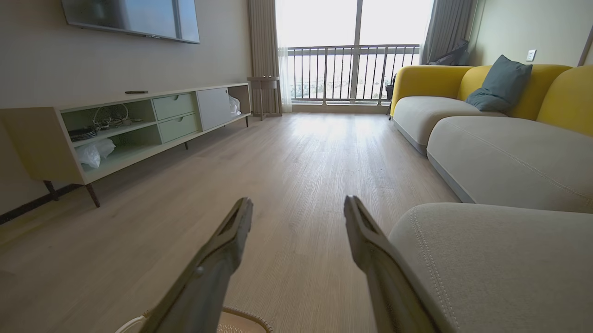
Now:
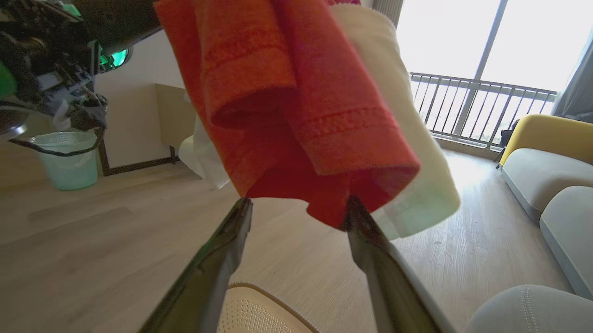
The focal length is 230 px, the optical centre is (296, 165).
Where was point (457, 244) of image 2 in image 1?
[370, 191]
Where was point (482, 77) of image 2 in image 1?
[360, 42]
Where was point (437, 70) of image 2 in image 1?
[322, 43]
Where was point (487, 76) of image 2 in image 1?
[363, 39]
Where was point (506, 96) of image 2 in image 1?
[382, 55]
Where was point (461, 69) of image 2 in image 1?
[341, 36]
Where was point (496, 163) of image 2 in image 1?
[388, 115]
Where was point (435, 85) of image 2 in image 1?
[324, 56]
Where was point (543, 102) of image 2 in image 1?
[411, 56]
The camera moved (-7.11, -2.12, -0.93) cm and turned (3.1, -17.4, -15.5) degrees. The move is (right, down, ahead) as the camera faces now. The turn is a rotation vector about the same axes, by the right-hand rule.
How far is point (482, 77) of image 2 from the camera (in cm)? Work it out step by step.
In image 1: (360, 42)
Lens distortion: small
Without the rotation = (360, 42) rotated by (-3.1, 17.4, 15.5) degrees = (477, 73)
Parallax in x = 477 - 482 = -5 px, too small to triangulate
Depth by eye ≈ 267.7 cm
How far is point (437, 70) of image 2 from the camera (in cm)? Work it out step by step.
In image 1: (322, 43)
Lens distortion: small
Without the rotation = (322, 43) rotated by (-3.1, 17.4, 15.5) degrees = (429, 68)
Parallax in x = 429 - 437 = -8 px, too small to triangulate
Depth by eye ≈ 290.7 cm
